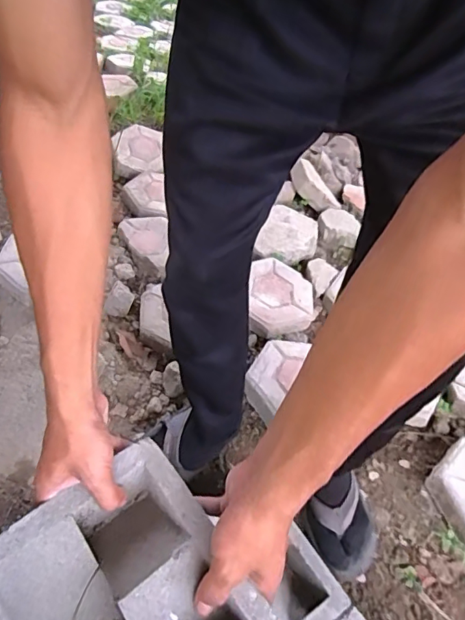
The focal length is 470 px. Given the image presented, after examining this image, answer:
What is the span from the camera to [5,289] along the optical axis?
3.353ft

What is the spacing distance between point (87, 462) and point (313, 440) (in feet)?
0.64

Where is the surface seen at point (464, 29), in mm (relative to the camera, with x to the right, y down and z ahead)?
(191, -239, 409)

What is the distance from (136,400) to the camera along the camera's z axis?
0.98 meters

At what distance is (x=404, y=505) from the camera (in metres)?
0.96

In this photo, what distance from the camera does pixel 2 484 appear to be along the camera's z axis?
81.6cm

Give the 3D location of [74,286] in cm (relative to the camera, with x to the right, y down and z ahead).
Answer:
(-12.8, -2.1, 36.3)

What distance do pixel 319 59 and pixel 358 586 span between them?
0.79 meters

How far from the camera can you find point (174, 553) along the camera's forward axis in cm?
42.9

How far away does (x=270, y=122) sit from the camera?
0.47 metres

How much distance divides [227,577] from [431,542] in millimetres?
643

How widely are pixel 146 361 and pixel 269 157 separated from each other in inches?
25.80

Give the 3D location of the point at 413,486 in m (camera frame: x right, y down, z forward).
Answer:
(0.314, 0.309, 0.977)

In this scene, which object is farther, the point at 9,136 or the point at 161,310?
the point at 161,310

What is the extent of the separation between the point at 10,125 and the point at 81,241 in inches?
3.89

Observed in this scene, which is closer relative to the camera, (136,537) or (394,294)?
(394,294)

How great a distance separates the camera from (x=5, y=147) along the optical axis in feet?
1.00

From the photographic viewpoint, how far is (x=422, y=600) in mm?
851

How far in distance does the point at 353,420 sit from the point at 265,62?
326mm

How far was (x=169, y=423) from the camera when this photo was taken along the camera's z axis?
90.3 centimetres

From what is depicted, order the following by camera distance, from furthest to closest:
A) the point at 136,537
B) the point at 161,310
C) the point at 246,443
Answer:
the point at 161,310 → the point at 246,443 → the point at 136,537

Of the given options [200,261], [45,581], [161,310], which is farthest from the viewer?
[161,310]
